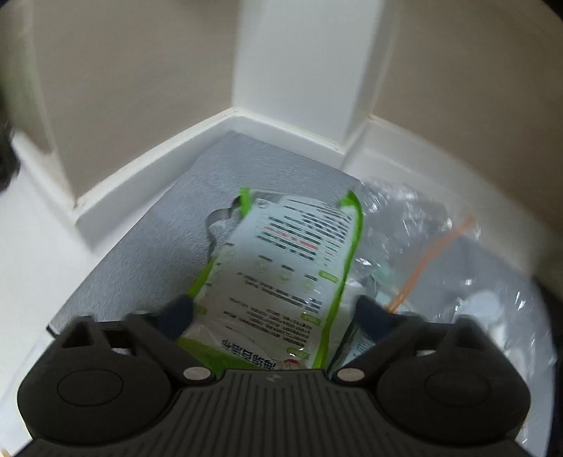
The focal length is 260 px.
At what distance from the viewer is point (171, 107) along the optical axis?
0.22m

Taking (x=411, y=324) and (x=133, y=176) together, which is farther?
(x=133, y=176)

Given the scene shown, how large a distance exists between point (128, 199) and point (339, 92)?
23.5cm

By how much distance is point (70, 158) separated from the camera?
5.91 inches

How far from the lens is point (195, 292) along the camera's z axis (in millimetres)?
159

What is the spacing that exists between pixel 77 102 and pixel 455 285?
1.215ft

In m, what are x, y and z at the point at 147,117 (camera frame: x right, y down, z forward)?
(-0.118, -0.108, 0.203)

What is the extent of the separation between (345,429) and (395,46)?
0.42 meters

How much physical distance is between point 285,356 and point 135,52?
0.804 feet

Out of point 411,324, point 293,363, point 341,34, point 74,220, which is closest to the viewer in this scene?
point 411,324

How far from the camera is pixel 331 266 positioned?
0.16 metres

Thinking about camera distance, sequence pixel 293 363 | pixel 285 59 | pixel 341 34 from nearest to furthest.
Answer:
1. pixel 293 363
2. pixel 341 34
3. pixel 285 59

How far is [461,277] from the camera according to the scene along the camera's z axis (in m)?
0.23

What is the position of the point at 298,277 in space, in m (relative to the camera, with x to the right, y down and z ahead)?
(0.014, 0.026, 0.159)

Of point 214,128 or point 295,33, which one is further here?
point 214,128

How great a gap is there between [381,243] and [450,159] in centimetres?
23.7

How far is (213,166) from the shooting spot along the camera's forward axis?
0.26 meters

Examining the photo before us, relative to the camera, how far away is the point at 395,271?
21.8 cm

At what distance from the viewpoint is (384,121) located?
36.0 centimetres

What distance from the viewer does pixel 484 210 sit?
0.33 metres

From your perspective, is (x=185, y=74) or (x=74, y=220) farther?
(x=185, y=74)

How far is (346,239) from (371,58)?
0.20 m

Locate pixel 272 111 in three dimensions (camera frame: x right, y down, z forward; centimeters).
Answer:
(-0.5, -14.8, 29.0)
